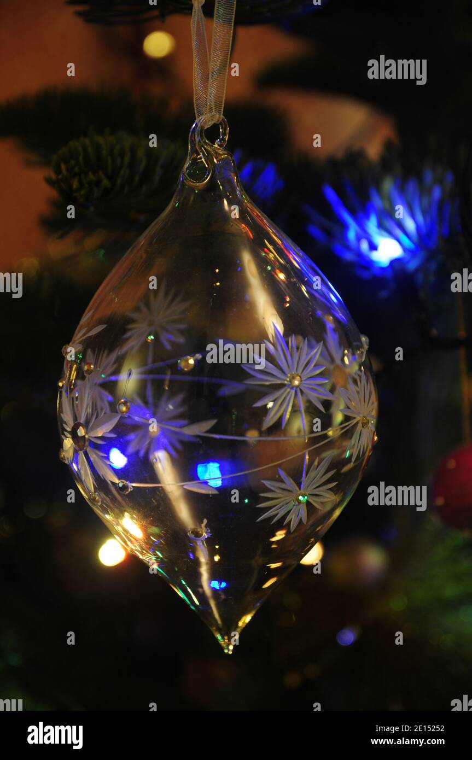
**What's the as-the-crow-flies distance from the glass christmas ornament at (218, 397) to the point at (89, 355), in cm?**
3.8 centimeters.

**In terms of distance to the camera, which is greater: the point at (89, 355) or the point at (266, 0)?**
The point at (266, 0).

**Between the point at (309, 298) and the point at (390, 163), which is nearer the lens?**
The point at (309, 298).

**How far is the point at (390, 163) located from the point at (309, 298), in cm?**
12.2 centimeters.

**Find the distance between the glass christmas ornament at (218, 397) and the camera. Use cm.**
26.2 centimeters.

